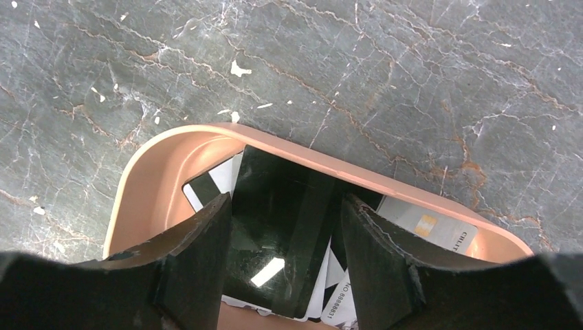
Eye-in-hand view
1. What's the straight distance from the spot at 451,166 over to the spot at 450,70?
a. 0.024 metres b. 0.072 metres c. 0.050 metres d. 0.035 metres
c
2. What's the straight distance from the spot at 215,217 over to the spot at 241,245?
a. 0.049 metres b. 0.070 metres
a
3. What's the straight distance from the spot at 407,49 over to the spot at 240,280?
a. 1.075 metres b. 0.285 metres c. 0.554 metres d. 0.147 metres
d
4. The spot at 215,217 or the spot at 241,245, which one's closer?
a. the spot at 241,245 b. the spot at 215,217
b
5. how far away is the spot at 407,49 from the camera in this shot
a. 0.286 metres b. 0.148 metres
b
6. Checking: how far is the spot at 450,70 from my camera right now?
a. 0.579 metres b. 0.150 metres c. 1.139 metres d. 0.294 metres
b
